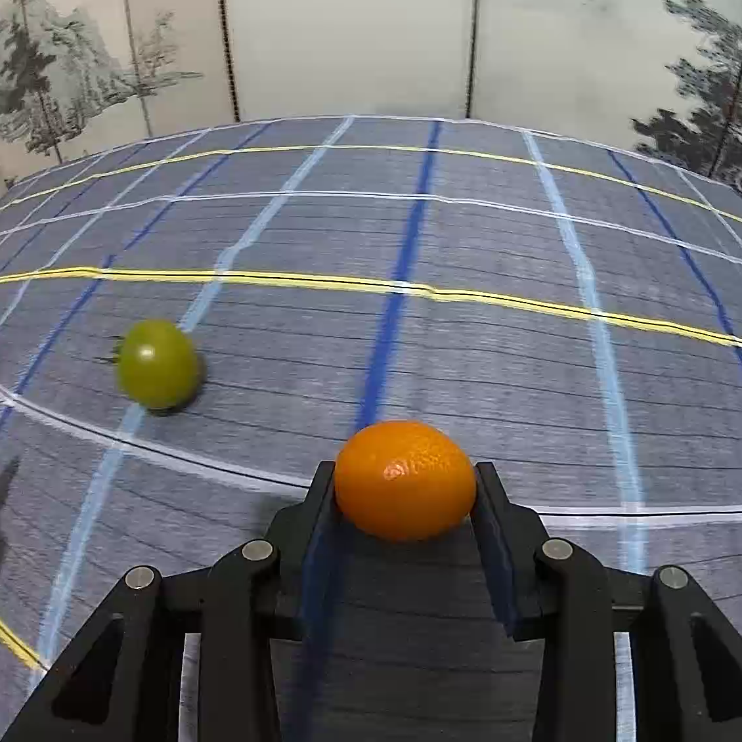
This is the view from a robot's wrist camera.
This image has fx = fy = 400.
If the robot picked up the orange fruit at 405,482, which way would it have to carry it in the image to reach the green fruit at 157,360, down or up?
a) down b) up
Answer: b
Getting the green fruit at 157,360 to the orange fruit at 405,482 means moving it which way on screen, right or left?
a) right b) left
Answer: a
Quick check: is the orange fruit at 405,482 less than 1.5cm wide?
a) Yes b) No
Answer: b
